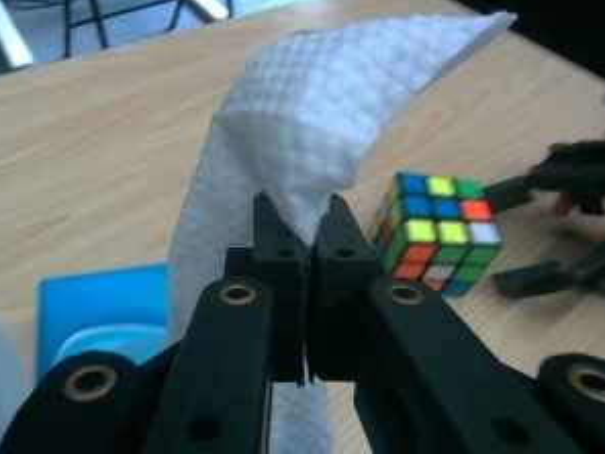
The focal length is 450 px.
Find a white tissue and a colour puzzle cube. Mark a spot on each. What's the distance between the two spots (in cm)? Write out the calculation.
White tissue: pixel (323, 88), depth ≈ 8.5 cm
Colour puzzle cube: pixel (432, 232), depth ≈ 25.7 cm
Difference across the image ≈ 9.7 cm
Depth difference = 25.7 - 8.5 = 17.2 cm
Distance = √(difference across the image² + depth difference²) = √(9.7² + 17.2²) = 19.7 cm
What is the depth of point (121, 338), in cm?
18.5
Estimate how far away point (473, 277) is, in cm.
27.5
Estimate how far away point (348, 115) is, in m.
0.084
